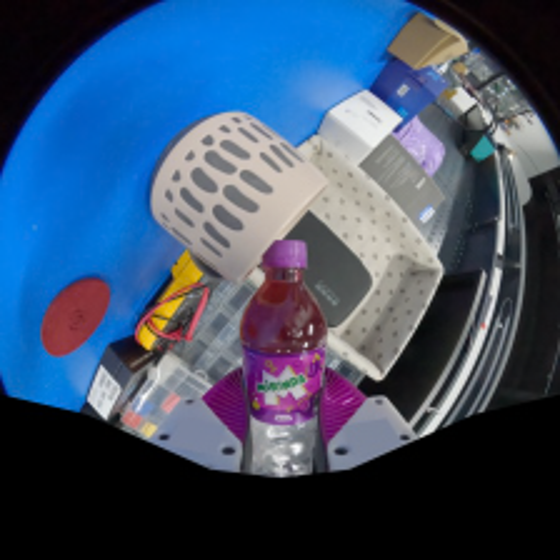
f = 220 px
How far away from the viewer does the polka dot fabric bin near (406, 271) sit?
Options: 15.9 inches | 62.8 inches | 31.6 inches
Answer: 15.9 inches
